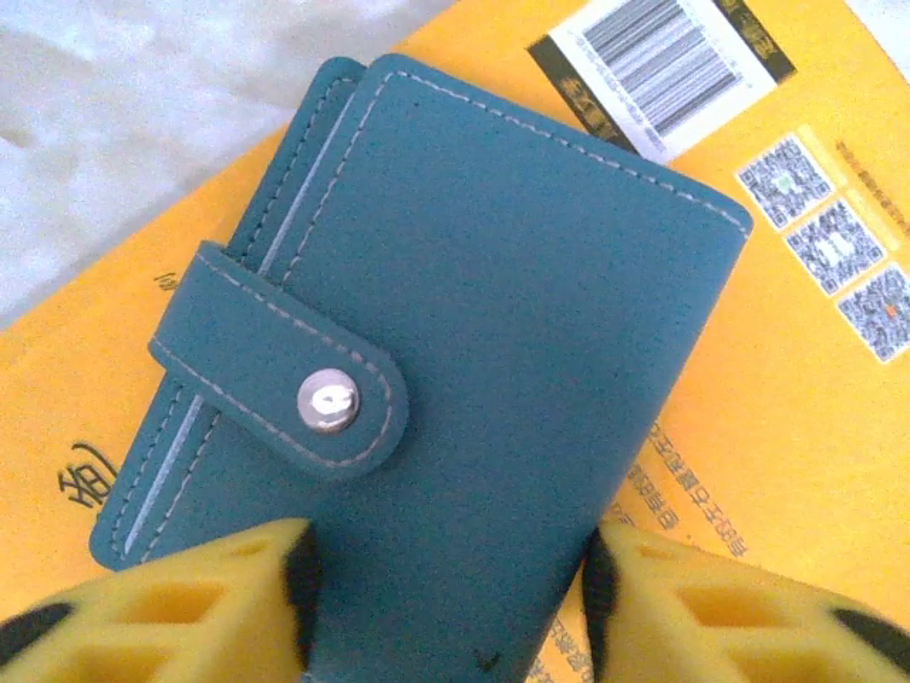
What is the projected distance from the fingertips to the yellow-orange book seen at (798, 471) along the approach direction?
Looks like 17mm.
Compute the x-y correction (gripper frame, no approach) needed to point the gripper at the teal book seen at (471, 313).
It's 1mm right and 37mm up in the gripper's frame.
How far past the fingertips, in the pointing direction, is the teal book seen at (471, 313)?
Estimated 14mm.
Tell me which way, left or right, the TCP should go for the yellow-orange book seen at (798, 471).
The answer is right.
